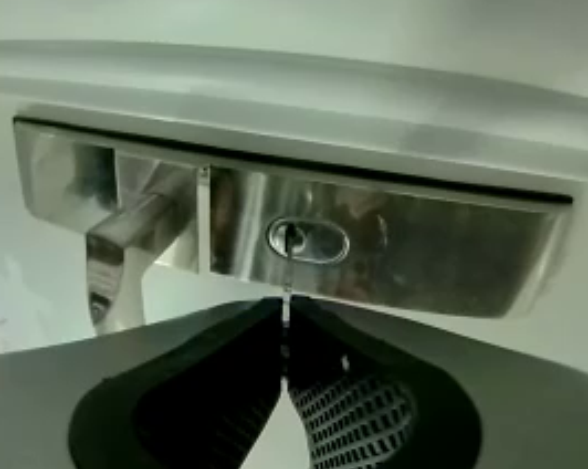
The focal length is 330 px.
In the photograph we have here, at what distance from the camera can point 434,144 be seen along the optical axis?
0.11 meters

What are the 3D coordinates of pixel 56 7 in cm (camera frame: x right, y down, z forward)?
(-10.1, -8.9, 9.8)

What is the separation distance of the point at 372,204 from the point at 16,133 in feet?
0.73

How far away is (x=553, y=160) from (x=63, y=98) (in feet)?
0.68

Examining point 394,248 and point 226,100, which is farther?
point 394,248

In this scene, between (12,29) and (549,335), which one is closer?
(12,29)

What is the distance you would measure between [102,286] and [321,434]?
0.323ft

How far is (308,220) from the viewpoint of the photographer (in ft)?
0.50

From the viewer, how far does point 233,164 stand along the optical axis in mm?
148

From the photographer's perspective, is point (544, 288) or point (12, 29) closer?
point (12, 29)

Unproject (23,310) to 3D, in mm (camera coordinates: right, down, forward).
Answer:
(-253, 88, 274)

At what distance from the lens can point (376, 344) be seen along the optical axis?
8.6 centimetres

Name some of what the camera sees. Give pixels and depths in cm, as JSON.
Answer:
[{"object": "lock plate", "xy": [427, 251], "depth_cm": 15.0}]

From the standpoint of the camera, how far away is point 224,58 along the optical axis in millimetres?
103

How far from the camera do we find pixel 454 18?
3.17 inches

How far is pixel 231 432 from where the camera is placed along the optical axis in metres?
0.10

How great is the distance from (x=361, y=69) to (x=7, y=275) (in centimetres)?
33.9

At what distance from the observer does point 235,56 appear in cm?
10.1
